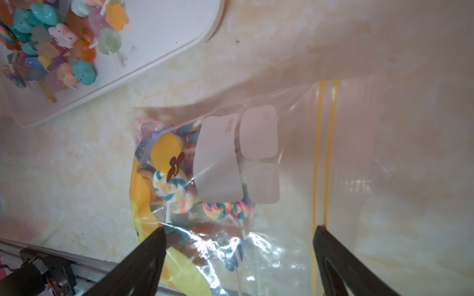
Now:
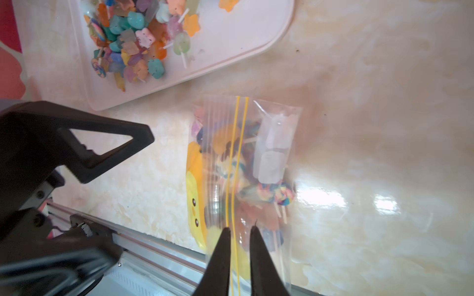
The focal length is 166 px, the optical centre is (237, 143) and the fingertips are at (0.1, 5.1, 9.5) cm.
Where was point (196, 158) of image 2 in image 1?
[135, 178]
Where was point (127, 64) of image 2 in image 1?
[47, 69]
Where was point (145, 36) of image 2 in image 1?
[62, 34]
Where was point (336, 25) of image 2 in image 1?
[274, 8]
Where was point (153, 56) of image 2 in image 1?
[77, 57]
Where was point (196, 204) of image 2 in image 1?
[139, 233]
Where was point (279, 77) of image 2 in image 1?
[221, 73]
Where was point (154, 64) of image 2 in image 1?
[79, 68]
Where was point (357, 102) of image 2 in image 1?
[305, 96]
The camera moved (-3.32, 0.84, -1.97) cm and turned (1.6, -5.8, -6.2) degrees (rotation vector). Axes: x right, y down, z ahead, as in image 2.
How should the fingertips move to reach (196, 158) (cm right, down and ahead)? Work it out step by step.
In image 1: (135, 178)
Lens distortion: small
Corrected for the turn = (135, 178) rotated by (-1.6, 5.8, 6.2) degrees = (153, 171)
Disparity in x = 153 - 196 = -43 px
Pixels from centre = 153 - 237 = -84 px
Depth = (focal length * move right - pixels from centre * move ahead) / disparity = (166 * (-3.32) - (-84) * (-1.97)) / (-43) = (-551.12 - 165.48) / (-43) = -716.6 / (-43) = 16.7 cm
Right of the camera = (x - centre x) * depth / focal length = (196 - 237) * 16.7 / 166 = -4.1 cm
Down from the camera = (y - centre y) * depth / focal length = (158 - 143) * 16.7 / 166 = 1.5 cm
From the fingertips = (right, down, depth) - fingertips = (-4.1, 1.5, 16.7) - (0.1, 5.1, 9.5) = (-4.2, -3.6, 7.2) cm
Between the fingers? no
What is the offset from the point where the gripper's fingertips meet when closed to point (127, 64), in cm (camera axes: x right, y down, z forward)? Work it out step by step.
In image 1: (47, 69)
Lens distortion: small
Corrected for the turn = (47, 69) rotated by (-1.6, 5.8, 6.2) degrees = (91, 64)
Disparity in x = 91 - 127 = -36 px
Pixels from centre = 91 - 237 = -146 px
Depth = (focal length * move right - pixels from centre * move ahead) / disparity = (166 * (-3.32) - (-146) * (-1.97)) / (-36) = (-551.12 - 287.62) / (-36) = -838.74 / (-36) = 23.3 cm
Right of the camera ~ -15.6 cm
Down from the camera ~ -10.4 cm
From the fingertips = (right, down, depth) - fingertips = (-15.6, -10.4, 23.3) - (0.1, 5.1, 9.5) = (-15.7, -15.5, 13.8) cm
Between the fingers? no
